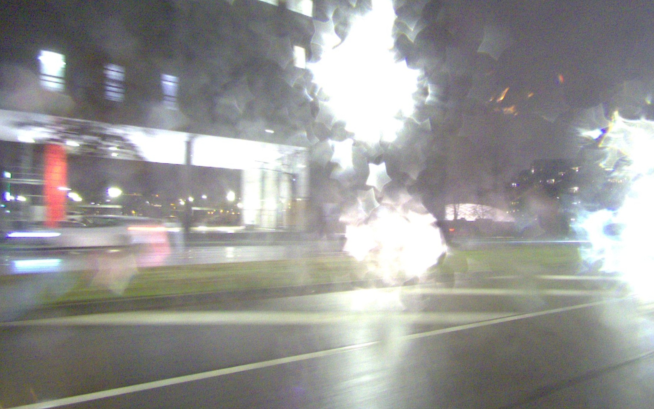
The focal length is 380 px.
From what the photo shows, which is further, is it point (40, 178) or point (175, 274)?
point (40, 178)

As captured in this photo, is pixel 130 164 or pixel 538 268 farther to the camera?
pixel 130 164

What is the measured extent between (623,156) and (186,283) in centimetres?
5177

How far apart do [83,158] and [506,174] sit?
106ft

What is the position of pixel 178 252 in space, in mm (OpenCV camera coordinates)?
(-5588, 1740, 14580)

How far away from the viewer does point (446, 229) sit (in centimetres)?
1672

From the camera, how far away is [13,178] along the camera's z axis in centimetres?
3249

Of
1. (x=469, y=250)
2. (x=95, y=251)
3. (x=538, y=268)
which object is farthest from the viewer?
(x=95, y=251)

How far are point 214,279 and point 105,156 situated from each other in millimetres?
15131

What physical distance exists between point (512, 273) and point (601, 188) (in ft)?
144

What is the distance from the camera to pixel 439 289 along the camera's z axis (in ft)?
25.2

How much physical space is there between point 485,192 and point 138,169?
27334 millimetres

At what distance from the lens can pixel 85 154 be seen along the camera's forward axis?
18.9m

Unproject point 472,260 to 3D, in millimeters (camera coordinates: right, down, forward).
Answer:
(4167, 1541, 10853)

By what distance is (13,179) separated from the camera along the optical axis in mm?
32483

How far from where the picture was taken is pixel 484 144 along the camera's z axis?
3471cm

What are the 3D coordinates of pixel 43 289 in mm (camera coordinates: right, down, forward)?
(-4622, 1332, 6358)

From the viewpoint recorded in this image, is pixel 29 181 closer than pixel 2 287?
No

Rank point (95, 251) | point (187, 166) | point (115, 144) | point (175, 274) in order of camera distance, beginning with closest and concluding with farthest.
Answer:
point (175, 274) → point (95, 251) → point (115, 144) → point (187, 166)

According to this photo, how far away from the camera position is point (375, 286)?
7897mm

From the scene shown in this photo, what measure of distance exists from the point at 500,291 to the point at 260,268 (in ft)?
17.2

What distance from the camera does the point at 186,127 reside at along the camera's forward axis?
2759cm

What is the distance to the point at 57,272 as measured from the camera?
7761mm
